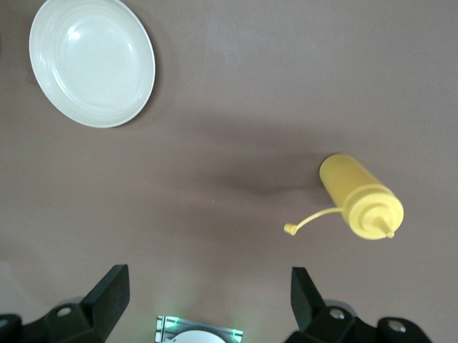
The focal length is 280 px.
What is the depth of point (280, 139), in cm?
46.3
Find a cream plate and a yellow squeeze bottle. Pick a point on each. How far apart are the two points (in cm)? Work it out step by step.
Cream plate: pixel (91, 49), depth ~ 43.6 cm
Yellow squeeze bottle: pixel (373, 211), depth ~ 31.2 cm
Gap in the image plane ~ 45.2 cm
Depth gap = 43.6 - 31.2 = 12.4 cm
Straight-line distance = sqrt(gap in the image plane**2 + depth gap**2) = sqrt(45.2**2 + 12.4**2) = 46.9 cm
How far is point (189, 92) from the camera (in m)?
0.450
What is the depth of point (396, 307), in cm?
56.0
